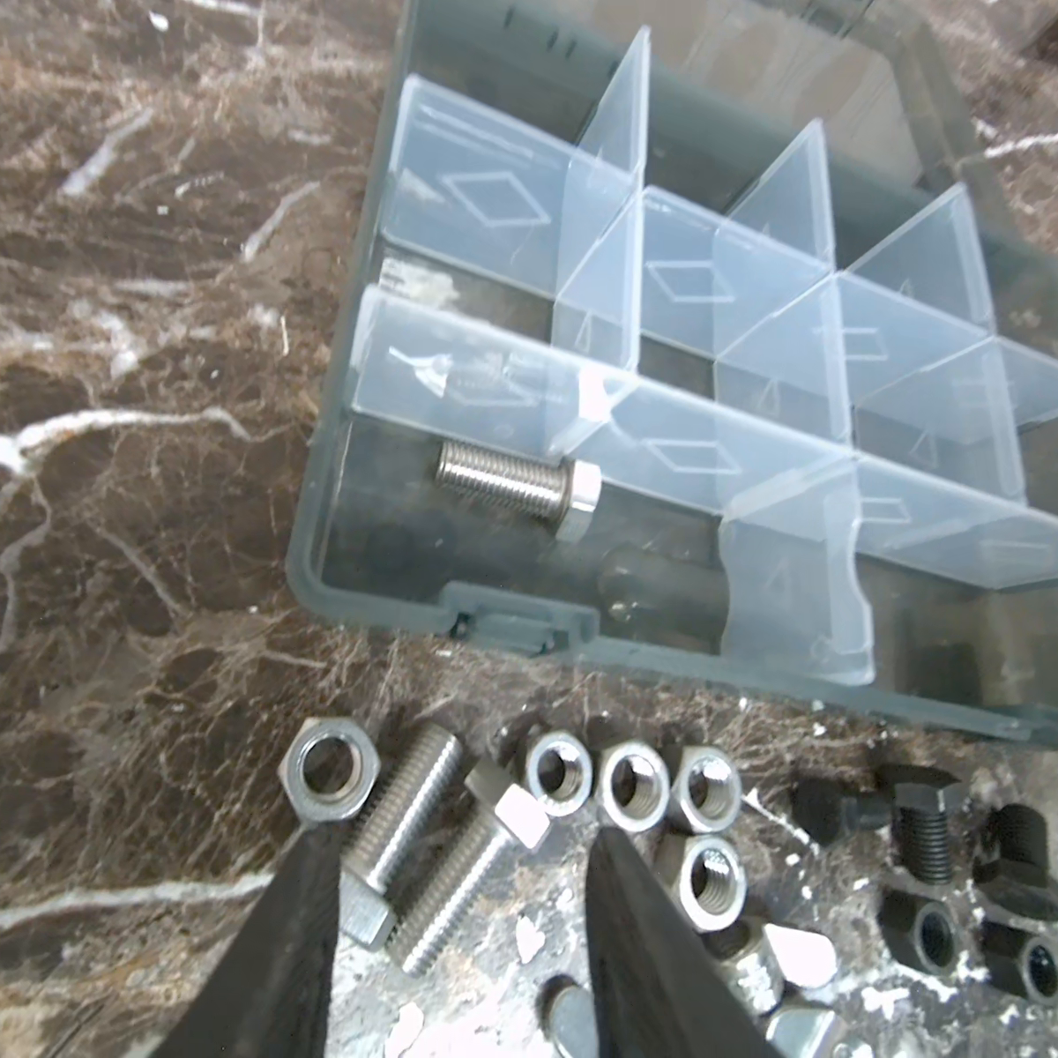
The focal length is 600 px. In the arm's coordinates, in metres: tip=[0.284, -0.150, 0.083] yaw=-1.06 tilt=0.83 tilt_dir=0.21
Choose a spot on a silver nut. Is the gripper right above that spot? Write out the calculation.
Silver nut: pixel (322, 806)
Spot straight below the gripper: (378, 821)
Gap right in the picture: about -0.014 m
Gap up in the picture: about 0.003 m
Picture right, in the arm's axes = (cos(yaw), sin(yaw)) = (cos(-1.06), sin(-1.06)) = (0.489, -0.872)
Picture up, in the arm's axes = (-sin(yaw), cos(yaw)) = (0.872, 0.489)
Move = gap right * picture right + gap up * picture up = -0.014 * (0.489, -0.872) + 0.003 * (0.872, 0.489) = (-0.004, 0.014) m
New position = tip + move = (0.284, -0.150) + (-0.004, 0.014) = (0.280, -0.136) m
Length of the move = sqrt((-0.004)^2 + 0.014^2) = 0.015 m
Lined up (within 0.02 m)? 0.015 < 0.02, so yes
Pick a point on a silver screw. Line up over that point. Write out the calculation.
Silver screw: pixel (557, 494)
Spot straight below the gripper: (378, 821)
Gap right in the picture: about 0.052 m
Gap up in the picture: about 0.087 m
Picture right, in the arm's axes = (cos(yaw), sin(yaw)) = (cos(-1.06), sin(-1.06)) = (0.489, -0.872)
Picture up, in the arm's axes = (-sin(yaw), cos(yaw)) = (0.872, 0.489)
Move = gap right * picture right + gap up * picture up = 0.052 * (0.489, -0.872) + 0.087 * (0.872, 0.489) = (0.101, -0.003) m
New position = tip + move = (0.284, -0.150) + (0.101, -0.003) = (0.385, -0.153) m
Length of the move = sqrt(0.101^2 + (-0.003)^2) = 0.101 m
Already lined up (within 0.02 m)? 0.101 >= 0.02, so no
